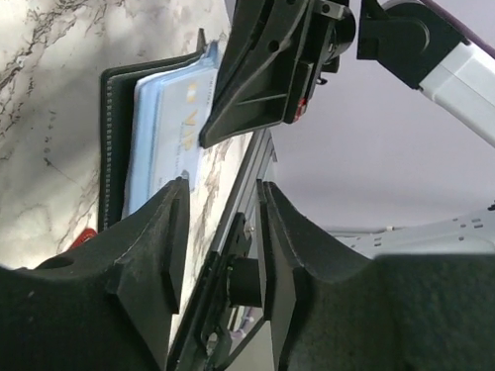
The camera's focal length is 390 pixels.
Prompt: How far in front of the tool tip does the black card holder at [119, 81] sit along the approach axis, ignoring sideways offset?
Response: 2.0 in

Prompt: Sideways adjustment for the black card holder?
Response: left 1.9 in

